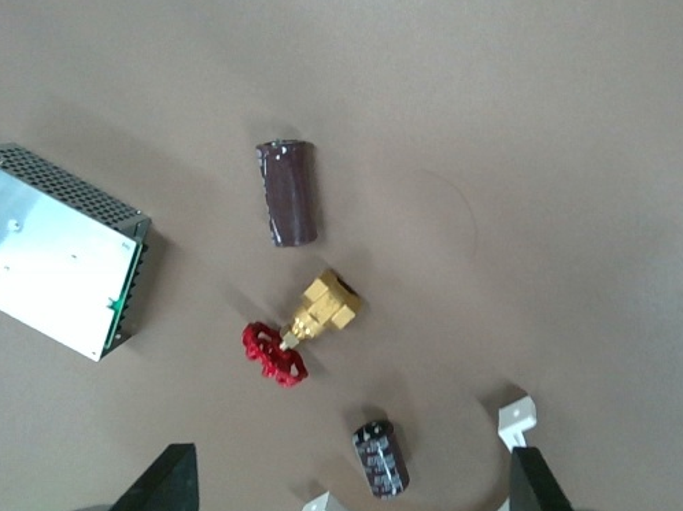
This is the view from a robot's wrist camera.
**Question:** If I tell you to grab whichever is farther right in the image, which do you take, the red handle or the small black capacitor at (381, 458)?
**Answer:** The small black capacitor

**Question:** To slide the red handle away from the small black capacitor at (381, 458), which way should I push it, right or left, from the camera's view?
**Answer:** Left

